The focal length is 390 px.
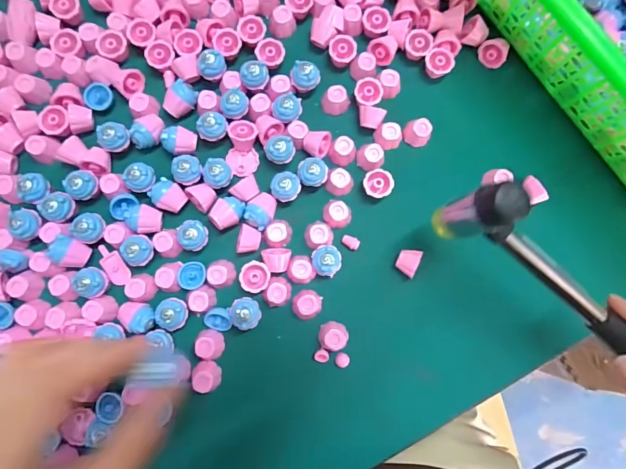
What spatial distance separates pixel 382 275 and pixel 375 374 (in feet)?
0.230

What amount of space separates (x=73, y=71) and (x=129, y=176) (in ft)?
0.302

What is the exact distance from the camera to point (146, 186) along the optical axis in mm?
264

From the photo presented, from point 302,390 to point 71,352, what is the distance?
0.152m

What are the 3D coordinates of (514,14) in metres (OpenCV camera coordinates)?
(0.140, -0.153, 0.268)

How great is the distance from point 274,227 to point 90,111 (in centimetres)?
15.5

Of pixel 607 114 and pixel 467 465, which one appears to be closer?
pixel 607 114

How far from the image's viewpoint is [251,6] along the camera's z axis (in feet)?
0.933

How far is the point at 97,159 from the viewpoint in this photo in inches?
10.49

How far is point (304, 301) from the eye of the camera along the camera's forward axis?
263 millimetres

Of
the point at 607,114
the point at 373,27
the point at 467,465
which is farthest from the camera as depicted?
the point at 467,465

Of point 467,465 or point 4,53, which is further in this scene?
point 467,465

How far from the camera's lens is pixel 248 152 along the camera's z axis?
284 millimetres

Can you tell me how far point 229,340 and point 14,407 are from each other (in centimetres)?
13.7

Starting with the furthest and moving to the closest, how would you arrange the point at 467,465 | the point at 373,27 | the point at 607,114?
the point at 467,465
the point at 373,27
the point at 607,114

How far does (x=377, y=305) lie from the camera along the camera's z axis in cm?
27.9

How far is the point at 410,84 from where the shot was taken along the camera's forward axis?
0.301 meters

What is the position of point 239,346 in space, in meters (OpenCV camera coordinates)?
(-0.051, 0.078, 0.269)

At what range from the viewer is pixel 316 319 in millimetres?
276

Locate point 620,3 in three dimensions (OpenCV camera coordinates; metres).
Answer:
(0.218, -0.164, 0.274)

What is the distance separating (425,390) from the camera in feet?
0.884

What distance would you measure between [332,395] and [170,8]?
303 millimetres
